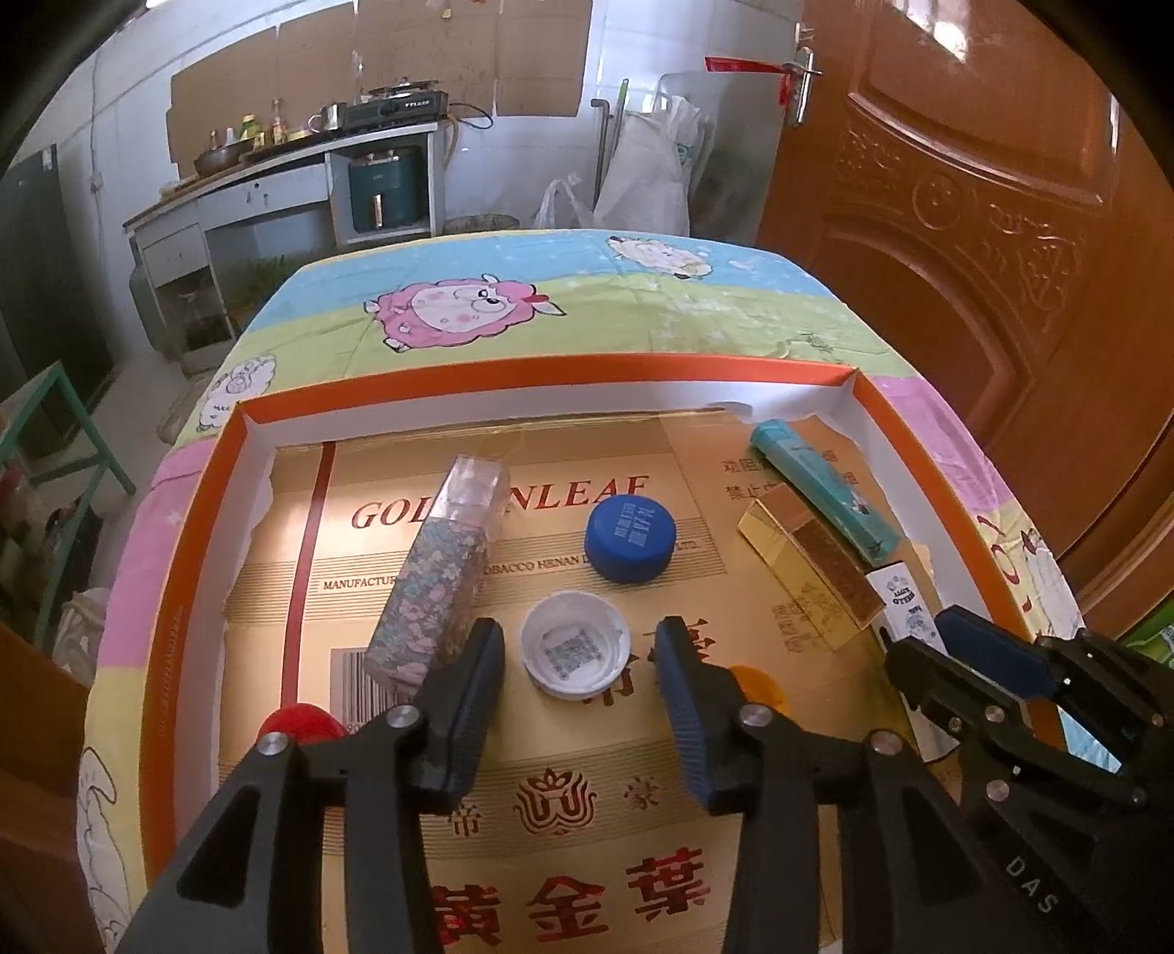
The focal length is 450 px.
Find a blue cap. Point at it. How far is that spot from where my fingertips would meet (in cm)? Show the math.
Where the fingertips would meet: pixel (582, 630), depth ≈ 13.1 cm
Blue cap: pixel (630, 537), depth ≈ 14.1 cm
Forward = object depth - fingertip depth = 14.1 - 13.1 = 1.0 cm
Right of the fingertips ≈ 1.5 cm
Down from the fingertips ≈ -2.7 cm
Distance = √(forward² + right² + down²) = √(1.0² + 1.5² + (-2.7)²) = 3.2 cm
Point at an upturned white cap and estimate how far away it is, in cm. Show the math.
Pixel: (577, 652)
Opposite edges: (575, 589), (575, 700)
Span in the image = 700 - 589 = 111 px
Real span ≈ 3.1 cm
Distance = focal length · real span / span in the image = 450 · 3.1 / 111 = 12.6 cm
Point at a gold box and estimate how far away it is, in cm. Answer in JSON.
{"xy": [807, 565], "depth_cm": 13.5}
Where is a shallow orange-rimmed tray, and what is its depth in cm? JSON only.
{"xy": [551, 366], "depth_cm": 17.2}
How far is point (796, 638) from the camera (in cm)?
13.6
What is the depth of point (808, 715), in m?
0.12
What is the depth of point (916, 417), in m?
0.24
